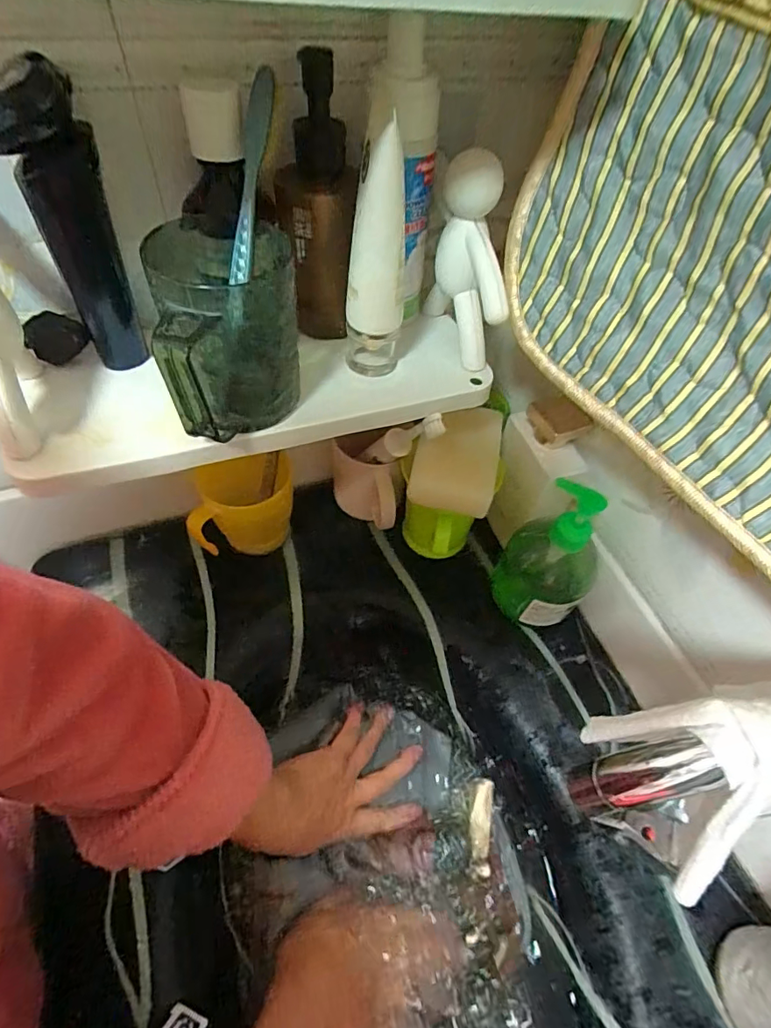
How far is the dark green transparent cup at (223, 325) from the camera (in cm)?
29.8
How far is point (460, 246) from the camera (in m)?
0.318
